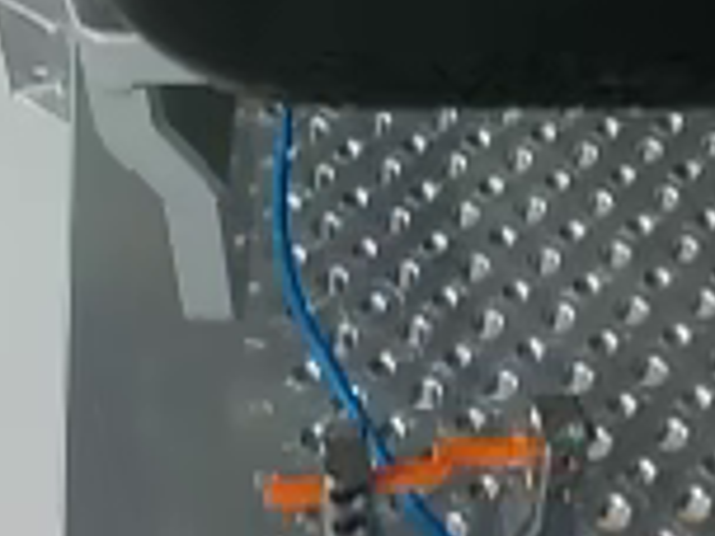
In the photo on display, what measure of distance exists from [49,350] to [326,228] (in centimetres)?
8.4

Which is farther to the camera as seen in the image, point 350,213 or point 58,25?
point 58,25

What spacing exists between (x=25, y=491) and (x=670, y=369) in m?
0.169

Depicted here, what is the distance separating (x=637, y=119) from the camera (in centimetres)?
43.5

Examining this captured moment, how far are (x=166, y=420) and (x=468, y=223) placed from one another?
0.107 m

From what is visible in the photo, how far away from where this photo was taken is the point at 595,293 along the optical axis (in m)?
0.391

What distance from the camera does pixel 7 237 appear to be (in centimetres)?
43.7

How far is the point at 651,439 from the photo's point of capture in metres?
0.362

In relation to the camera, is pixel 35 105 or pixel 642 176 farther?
pixel 35 105

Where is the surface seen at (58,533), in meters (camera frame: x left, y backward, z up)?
(0.072, -0.352, -0.064)

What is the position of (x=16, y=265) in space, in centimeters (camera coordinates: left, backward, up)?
(10.1, -42.7, 0.1)

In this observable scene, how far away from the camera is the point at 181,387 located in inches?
14.64

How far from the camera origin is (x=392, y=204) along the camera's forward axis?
41.3 centimetres

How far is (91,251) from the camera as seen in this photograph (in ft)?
1.319

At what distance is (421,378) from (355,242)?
0.050 m

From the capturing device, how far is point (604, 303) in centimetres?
38.9

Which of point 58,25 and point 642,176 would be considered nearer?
point 642,176
